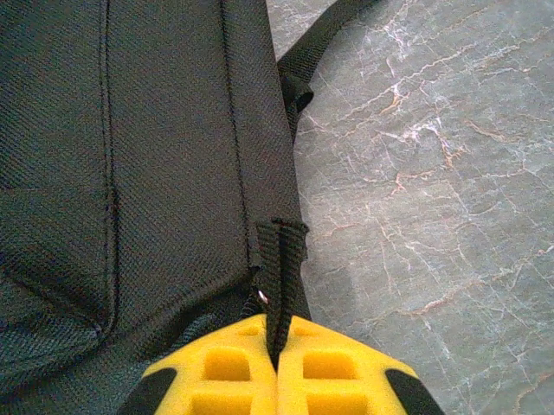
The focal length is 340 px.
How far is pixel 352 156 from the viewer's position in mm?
201

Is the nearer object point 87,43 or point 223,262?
point 223,262

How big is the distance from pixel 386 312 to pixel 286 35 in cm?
18.6

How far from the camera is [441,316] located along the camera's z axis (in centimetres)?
17.4

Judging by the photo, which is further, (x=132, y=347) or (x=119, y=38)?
(x=119, y=38)

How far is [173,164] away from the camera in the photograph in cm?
17.2

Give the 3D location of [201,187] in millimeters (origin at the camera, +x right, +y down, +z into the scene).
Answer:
(-40, -9, 171)

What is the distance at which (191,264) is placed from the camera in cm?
15.8

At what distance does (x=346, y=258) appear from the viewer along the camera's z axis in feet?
0.613

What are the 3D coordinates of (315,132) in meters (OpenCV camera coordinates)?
(0.021, -0.044, 0.207)

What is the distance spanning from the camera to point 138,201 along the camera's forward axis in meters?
0.164

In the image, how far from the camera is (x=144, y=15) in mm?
192

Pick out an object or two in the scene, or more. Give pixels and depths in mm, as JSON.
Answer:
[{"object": "black shoulder strap", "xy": [325, 31], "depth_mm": 211}]

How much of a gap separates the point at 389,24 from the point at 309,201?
12.9 centimetres

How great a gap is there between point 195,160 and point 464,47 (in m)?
0.178

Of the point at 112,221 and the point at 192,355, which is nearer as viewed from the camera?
the point at 192,355

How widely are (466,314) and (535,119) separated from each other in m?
0.118

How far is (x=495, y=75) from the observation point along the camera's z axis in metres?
0.201
